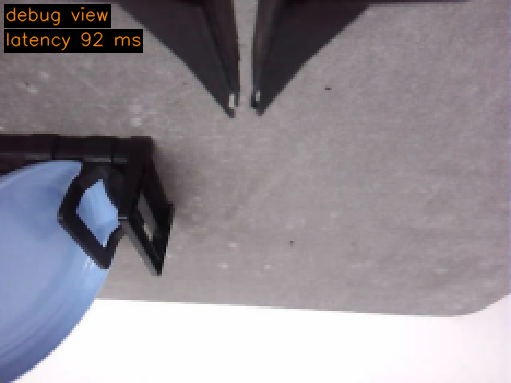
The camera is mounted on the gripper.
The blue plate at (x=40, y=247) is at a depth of 330 mm.
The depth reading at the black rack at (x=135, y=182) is 289 mm.
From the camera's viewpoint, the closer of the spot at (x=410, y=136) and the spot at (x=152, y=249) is the spot at (x=410, y=136).
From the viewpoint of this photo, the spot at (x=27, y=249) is 317 mm away.
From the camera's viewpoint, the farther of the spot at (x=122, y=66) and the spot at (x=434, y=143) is the spot at (x=434, y=143).
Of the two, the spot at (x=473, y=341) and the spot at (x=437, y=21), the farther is the spot at (x=473, y=341).
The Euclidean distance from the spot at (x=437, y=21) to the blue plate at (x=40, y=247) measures 352 mm.
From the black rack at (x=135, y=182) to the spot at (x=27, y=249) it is 120 mm.
